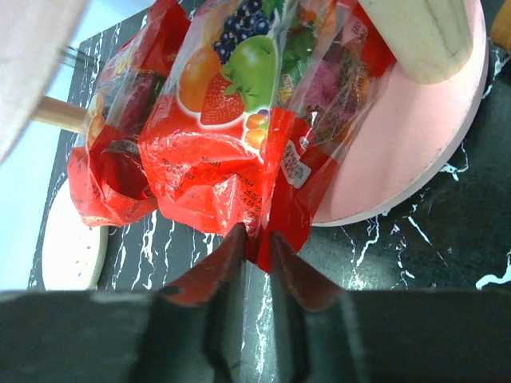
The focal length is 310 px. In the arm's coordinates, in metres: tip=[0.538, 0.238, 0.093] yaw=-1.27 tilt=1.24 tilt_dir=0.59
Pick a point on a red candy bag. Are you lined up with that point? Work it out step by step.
Red candy bag: at (110, 191)
Where the gripper would land if lowered straight down: (331, 246)
Error right in the image ≈ -0.111 m
Error up in the image ≈ 0.038 m
Image right, in the arm's axes = (cos(yaw), sin(yaw)) = (cos(-1.27), sin(-1.27)) = (0.296, -0.955)
Image up, in the arm's axes = (-sin(yaw), cos(yaw)) = (0.955, 0.296)
Move = error right × image right + error up × image up = -0.111 × (0.296, -0.955) + 0.038 × (0.955, 0.296) = (0.003, 0.117) m
Target = tip + move = (0.538, 0.238) + (0.003, 0.117) = (0.541, 0.355) m
Distance to move = √(0.003² + 0.117²) = 0.117 m
Lined up (within 0.02 m)? 0.117 ≥ 0.02, so no
